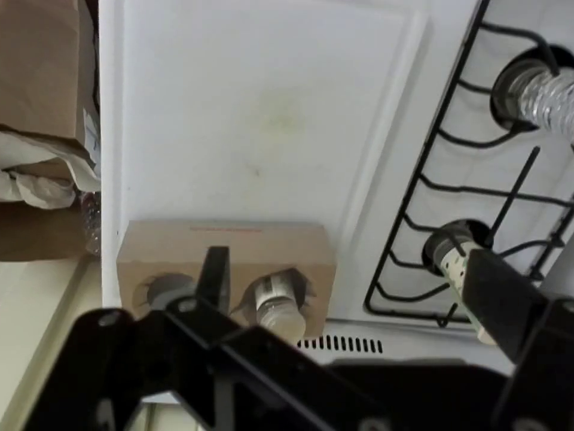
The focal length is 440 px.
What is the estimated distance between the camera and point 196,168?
452 mm

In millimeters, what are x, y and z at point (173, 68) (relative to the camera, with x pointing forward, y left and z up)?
(398, 105, 135)

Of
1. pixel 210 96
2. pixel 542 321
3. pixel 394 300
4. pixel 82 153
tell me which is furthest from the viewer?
pixel 394 300

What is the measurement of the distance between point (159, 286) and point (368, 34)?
0.317 meters

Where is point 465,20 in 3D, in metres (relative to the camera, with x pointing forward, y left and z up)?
(0.450, -0.177, 0.195)

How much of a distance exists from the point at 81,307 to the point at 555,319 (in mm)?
737

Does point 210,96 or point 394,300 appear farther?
point 394,300

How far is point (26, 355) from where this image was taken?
1.920 ft

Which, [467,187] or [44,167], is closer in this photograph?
[467,187]

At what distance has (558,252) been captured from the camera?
0.637 metres

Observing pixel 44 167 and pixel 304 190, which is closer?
pixel 304 190

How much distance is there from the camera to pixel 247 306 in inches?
18.26

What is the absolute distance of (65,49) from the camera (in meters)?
0.596

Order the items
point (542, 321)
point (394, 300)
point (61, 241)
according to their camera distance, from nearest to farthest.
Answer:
point (542, 321) < point (394, 300) < point (61, 241)

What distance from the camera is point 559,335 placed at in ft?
0.327

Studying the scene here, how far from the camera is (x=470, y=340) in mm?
680

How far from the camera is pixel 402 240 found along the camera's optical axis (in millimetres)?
604

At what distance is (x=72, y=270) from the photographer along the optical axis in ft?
2.446

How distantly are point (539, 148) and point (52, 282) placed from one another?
742mm

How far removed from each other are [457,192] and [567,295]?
0.256 metres

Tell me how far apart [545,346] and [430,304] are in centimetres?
59.0

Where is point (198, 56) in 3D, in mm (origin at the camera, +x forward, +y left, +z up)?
(396, 80, 144)

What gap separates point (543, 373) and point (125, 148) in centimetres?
41.6
